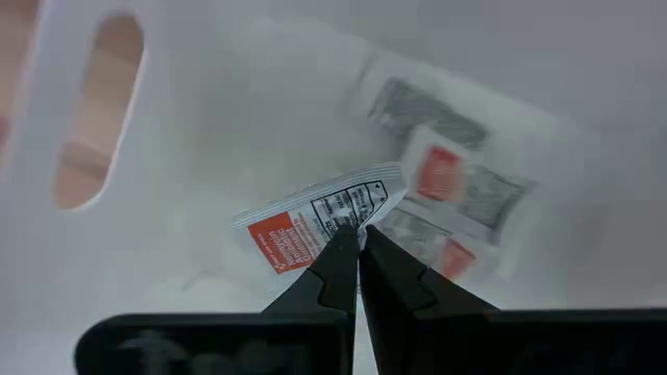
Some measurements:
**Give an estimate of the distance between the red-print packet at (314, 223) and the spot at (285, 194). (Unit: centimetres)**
It comes to 4.6 cm.

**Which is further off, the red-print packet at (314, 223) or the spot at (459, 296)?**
The red-print packet at (314, 223) is the farther one.

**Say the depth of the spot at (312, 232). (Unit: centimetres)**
The spot at (312, 232) sits about 12.1 cm away.

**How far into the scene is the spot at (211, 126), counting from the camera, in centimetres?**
Roughly 16.3 cm.

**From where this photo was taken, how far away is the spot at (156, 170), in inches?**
6.5 in.

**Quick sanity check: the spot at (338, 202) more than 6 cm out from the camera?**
Yes

